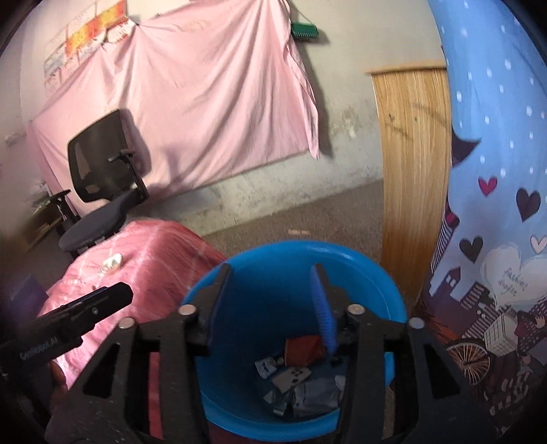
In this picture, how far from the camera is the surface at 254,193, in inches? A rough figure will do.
51
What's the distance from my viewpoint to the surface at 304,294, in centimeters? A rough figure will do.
33
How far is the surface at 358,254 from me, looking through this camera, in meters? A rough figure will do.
0.26
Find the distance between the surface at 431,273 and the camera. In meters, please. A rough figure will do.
0.19
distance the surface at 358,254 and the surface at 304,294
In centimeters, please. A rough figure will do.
12
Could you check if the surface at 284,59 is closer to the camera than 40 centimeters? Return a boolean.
false
